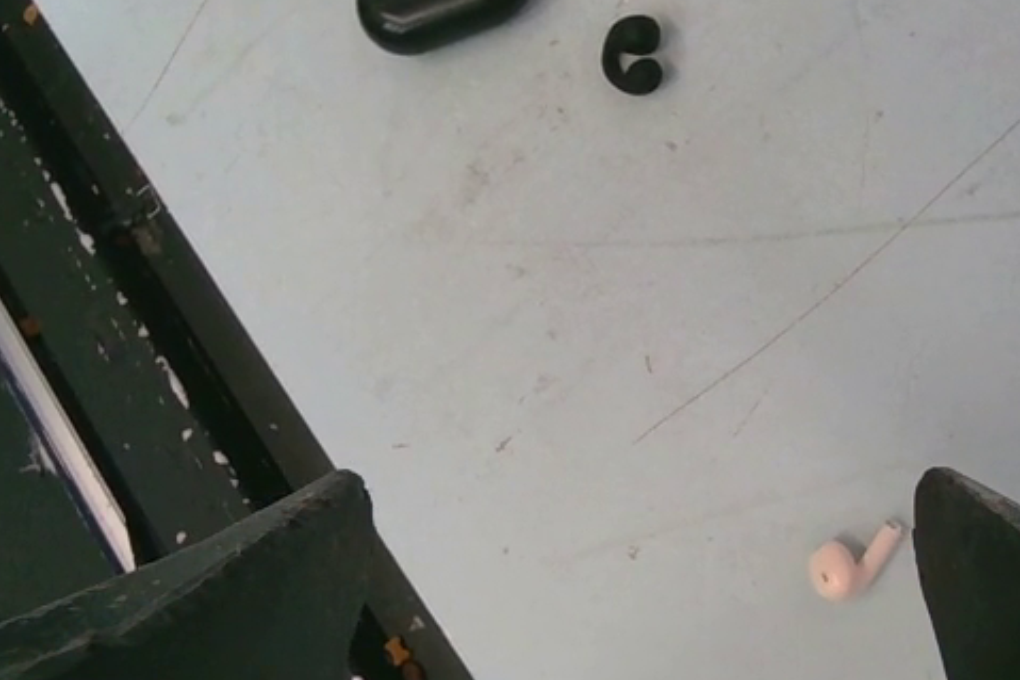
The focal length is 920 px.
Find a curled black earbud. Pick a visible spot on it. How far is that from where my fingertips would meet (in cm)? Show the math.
Where the fingertips would meet: at (637, 487), depth ≈ 14.9 cm
Curled black earbud: at (631, 39), depth ≈ 31.4 cm
Ahead = object depth − fingertip depth = 31.4 − 14.9 = 16.5 cm
Right of the fingertips ≈ -0.3 cm
Down from the fingertips ≈ -13.3 cm
Total distance = √(ahead² + right² + down²) = √(16.5² + (-0.3)² + (-13.3)²) = 21.2 cm
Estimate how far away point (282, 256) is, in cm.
35.0
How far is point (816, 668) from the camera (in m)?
0.287
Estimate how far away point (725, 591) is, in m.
0.296
